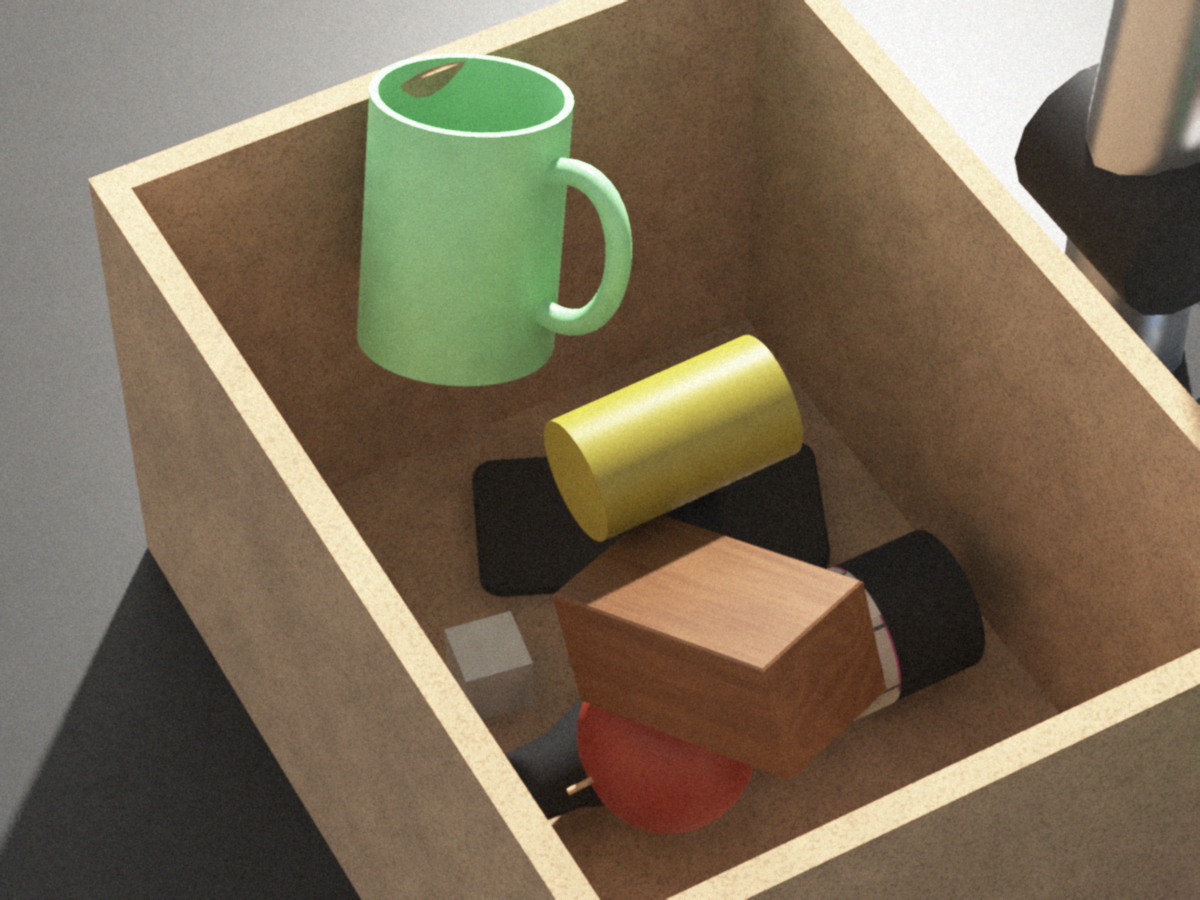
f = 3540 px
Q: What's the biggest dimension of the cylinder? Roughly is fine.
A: 9 centimeters
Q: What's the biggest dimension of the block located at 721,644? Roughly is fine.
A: 12 centimeters
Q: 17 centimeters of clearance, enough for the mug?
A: yes
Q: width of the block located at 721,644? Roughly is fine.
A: 7 centimeters
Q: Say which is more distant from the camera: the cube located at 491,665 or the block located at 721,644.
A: the cube
